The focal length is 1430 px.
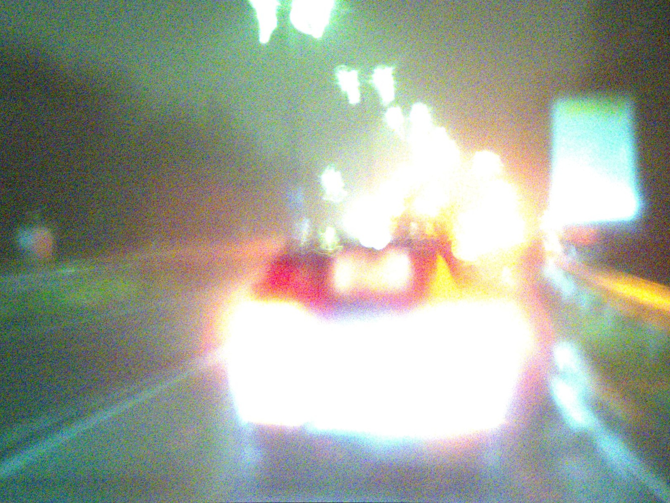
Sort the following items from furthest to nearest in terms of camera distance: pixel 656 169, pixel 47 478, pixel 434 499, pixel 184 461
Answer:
pixel 656 169, pixel 184 461, pixel 47 478, pixel 434 499

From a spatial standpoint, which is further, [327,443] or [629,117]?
[629,117]

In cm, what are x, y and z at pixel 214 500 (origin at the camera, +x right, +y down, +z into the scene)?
(-68, 139, 807)

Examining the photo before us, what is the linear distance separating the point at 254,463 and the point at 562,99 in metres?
33.1

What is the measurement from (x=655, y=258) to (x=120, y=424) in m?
30.3

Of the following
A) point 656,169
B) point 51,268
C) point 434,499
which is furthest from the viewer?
point 51,268

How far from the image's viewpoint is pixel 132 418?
11.6 meters

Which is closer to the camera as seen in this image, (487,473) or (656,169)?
(487,473)

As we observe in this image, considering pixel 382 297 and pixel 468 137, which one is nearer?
pixel 382 297

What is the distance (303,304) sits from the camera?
8065mm

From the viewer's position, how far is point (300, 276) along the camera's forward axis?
8.38m

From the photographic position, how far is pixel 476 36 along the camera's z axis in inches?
1577

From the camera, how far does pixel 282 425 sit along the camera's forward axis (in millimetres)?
8005

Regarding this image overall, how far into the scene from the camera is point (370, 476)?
26.2 feet

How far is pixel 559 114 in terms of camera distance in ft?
131

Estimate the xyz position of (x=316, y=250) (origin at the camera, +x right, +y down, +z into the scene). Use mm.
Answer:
(-114, -4, 8678)

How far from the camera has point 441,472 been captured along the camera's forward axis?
26.0 feet

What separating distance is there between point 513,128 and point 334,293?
32741 millimetres

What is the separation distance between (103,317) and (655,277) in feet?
61.9

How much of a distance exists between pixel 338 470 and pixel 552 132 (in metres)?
33.0

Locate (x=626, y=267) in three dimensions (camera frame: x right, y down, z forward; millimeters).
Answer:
(8064, 439, 39863)

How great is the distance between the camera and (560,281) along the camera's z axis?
4018 cm

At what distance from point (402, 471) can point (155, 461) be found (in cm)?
220
